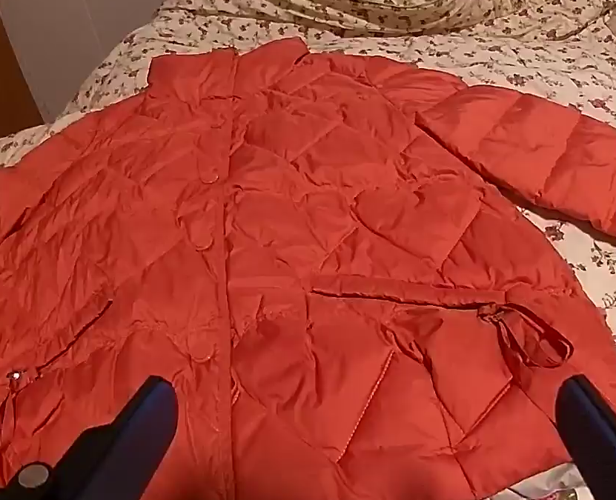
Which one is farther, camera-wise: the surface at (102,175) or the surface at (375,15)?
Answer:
the surface at (375,15)
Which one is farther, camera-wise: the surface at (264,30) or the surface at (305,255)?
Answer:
the surface at (264,30)
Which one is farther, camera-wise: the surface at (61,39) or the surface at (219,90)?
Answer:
the surface at (61,39)
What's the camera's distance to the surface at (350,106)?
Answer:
20.3 inches
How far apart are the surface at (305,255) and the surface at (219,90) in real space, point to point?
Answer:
13.1 inches
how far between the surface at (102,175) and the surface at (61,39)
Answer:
63.3 inches
